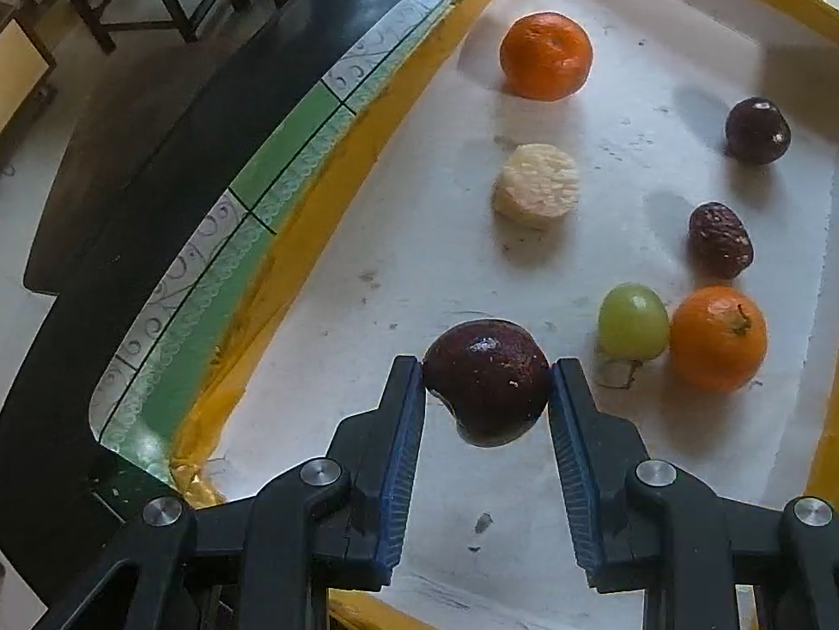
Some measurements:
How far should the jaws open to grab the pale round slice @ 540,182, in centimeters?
3.0 centimeters

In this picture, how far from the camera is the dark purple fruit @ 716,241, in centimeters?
18.2 centimeters

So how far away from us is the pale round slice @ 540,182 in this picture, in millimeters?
187 millimeters

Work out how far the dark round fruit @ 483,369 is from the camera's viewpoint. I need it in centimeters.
11.2 centimeters

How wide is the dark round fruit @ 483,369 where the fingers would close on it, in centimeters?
2.4 centimeters

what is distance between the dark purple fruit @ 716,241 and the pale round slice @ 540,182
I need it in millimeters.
69 millimeters

